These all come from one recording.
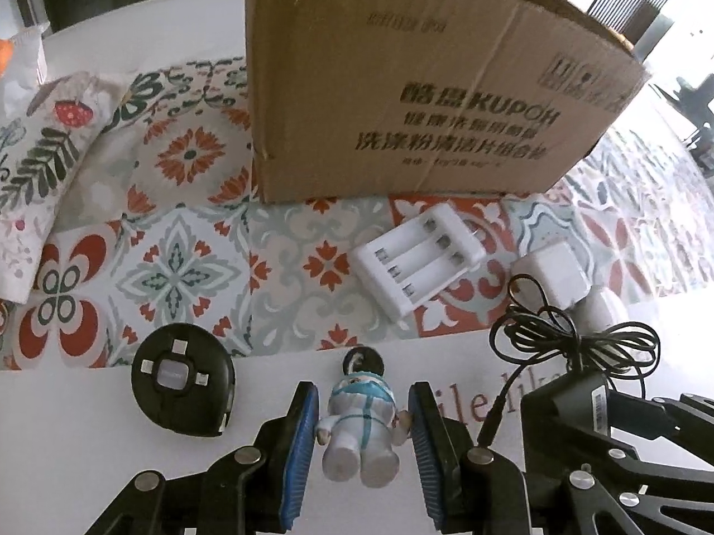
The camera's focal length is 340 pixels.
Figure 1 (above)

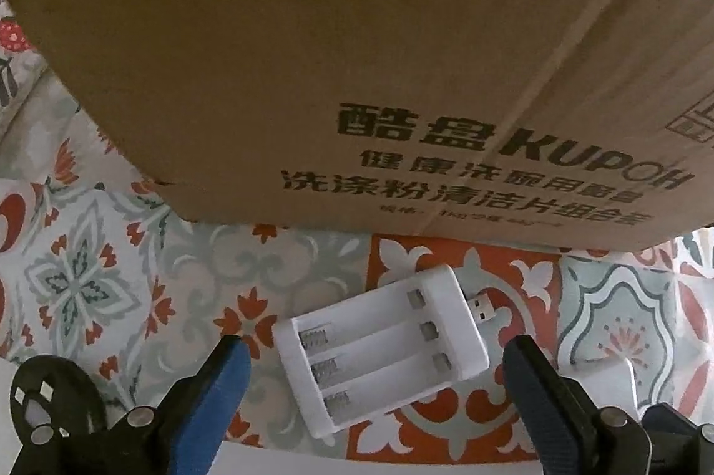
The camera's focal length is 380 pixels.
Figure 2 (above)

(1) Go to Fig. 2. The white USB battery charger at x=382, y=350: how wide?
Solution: 47 mm.
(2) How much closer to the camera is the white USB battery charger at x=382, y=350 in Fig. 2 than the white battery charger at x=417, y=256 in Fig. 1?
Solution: 60 mm.
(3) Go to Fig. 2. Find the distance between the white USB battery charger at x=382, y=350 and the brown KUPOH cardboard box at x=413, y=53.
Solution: 115 mm.
